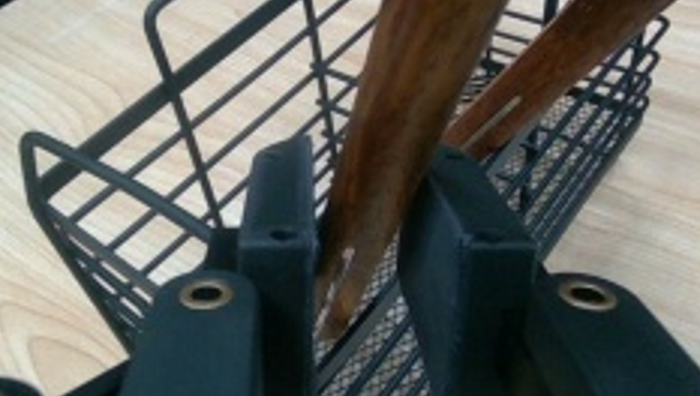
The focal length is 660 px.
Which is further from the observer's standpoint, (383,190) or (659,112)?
(659,112)

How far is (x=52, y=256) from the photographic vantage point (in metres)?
0.300

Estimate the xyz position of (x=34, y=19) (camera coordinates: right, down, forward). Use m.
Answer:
(-0.231, -0.131, 0.453)

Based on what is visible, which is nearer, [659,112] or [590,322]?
[590,322]

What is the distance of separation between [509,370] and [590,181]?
0.652 ft

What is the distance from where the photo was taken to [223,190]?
1.028ft

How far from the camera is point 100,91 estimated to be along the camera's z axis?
384mm

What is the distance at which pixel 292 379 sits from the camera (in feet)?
0.260

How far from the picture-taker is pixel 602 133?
27.2 cm

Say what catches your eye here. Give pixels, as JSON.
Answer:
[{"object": "black wire cutlery basket", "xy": [259, 88]}]

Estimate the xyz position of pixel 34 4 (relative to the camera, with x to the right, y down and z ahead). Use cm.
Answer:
(-24.0, -14.7, 46.9)

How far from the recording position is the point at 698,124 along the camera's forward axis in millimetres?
312

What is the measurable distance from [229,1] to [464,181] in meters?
0.384

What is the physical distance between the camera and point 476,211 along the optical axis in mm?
81

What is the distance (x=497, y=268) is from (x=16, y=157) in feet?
1.132

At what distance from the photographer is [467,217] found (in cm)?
7.9

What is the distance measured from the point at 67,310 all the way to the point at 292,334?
9.26 inches
